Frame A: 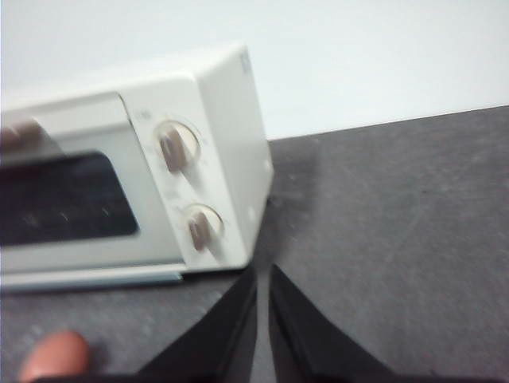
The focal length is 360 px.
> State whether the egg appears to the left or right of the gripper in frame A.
left
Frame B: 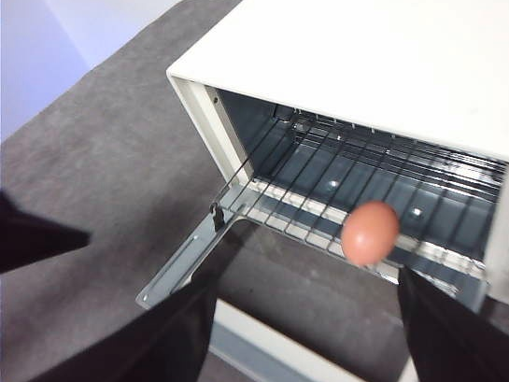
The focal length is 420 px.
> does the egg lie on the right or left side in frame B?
right
